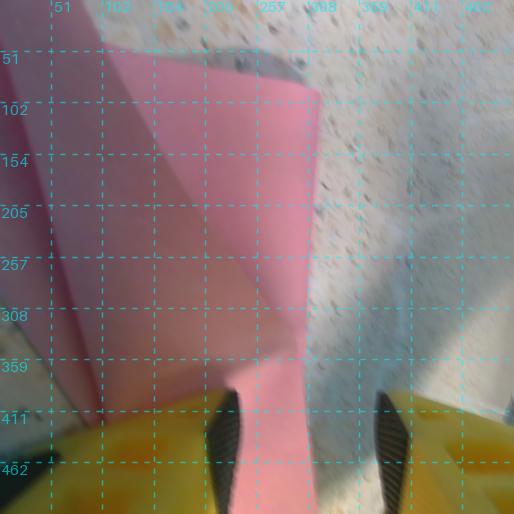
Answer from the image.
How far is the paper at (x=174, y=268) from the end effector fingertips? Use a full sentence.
The paper at (x=174, y=268) lies roughly 0.043 meters from the fingertips.
